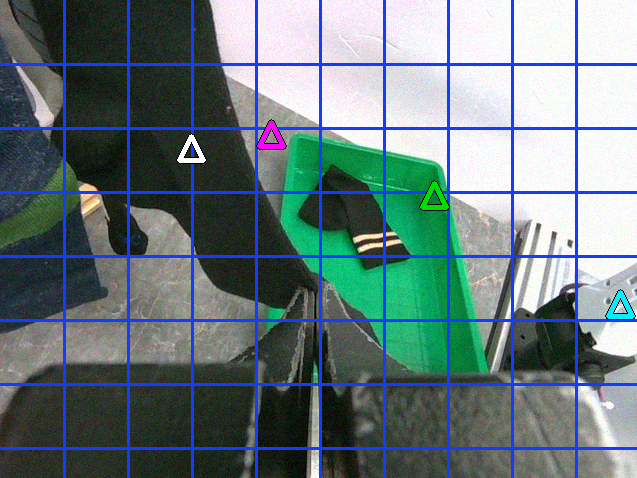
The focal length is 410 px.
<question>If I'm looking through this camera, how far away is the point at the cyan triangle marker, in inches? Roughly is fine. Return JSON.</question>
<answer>{"value_in": 14}</answer>
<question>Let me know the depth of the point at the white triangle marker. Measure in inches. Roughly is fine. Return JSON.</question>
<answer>{"value_in": 6}</answer>
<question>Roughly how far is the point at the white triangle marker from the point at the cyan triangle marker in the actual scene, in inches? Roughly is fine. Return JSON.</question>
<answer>{"value_in": 16}</answer>
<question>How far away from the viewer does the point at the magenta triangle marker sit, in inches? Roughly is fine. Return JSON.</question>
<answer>{"value_in": 28}</answer>
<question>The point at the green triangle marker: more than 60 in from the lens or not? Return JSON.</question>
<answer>{"value": false}</answer>
